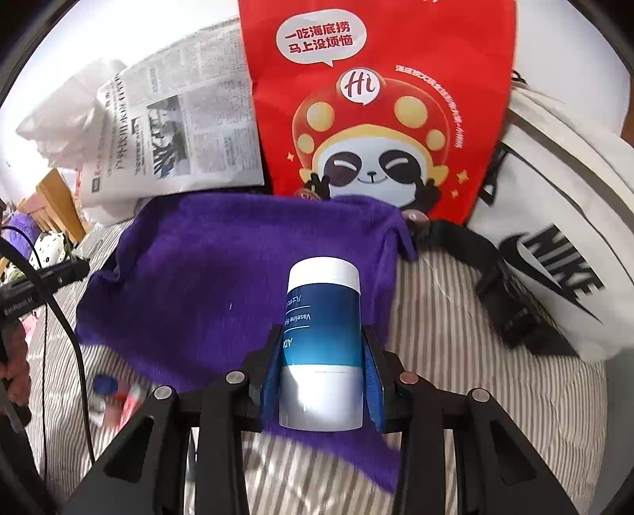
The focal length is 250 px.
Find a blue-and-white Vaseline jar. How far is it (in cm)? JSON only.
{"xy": [322, 360], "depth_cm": 8.7}
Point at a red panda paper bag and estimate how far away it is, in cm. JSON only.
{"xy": [379, 99], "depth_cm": 16.2}
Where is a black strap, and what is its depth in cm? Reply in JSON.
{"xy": [518, 322], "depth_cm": 15.8}
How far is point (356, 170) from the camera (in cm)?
21.8
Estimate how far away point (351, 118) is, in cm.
18.2
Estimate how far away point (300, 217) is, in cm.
25.3
